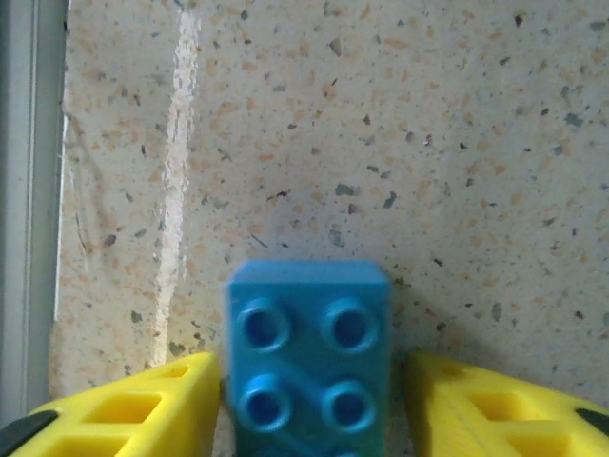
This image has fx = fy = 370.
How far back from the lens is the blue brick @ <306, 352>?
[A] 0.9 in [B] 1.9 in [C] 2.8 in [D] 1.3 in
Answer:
C
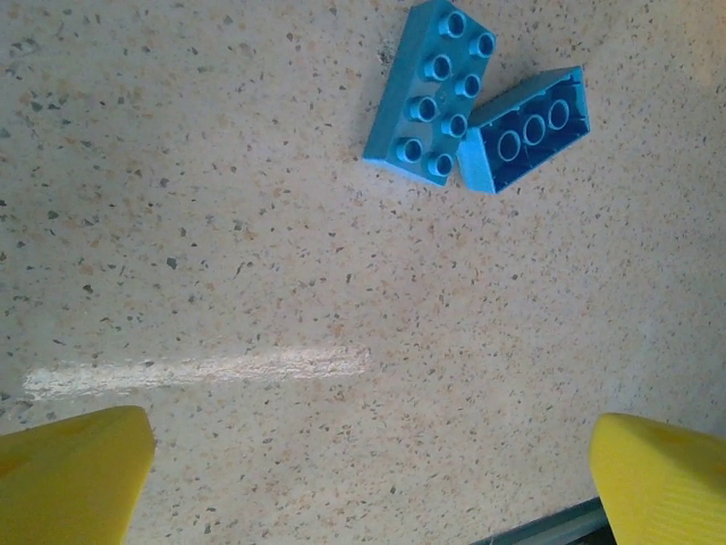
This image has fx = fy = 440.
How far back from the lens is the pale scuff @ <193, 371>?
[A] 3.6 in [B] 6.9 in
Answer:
B
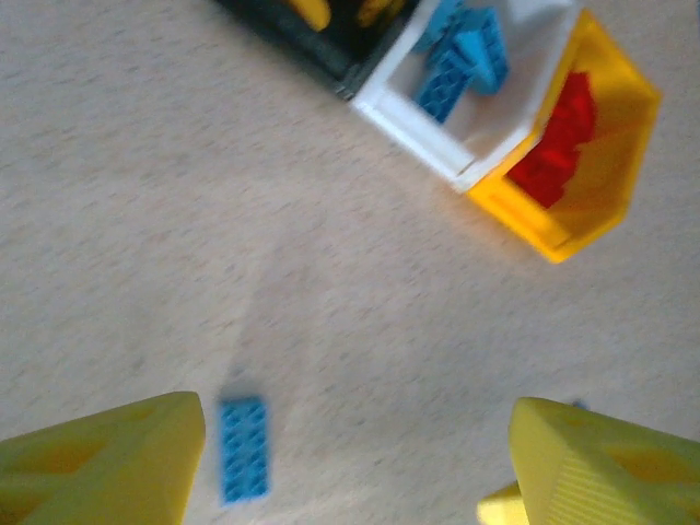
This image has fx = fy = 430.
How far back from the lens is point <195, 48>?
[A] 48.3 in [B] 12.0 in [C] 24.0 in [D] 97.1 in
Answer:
B
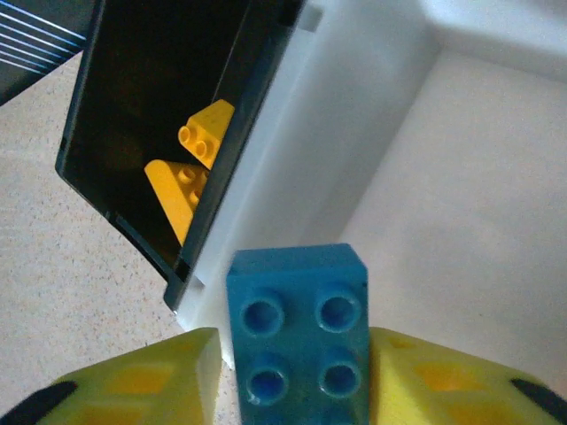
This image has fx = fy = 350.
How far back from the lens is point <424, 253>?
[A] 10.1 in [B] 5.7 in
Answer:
B
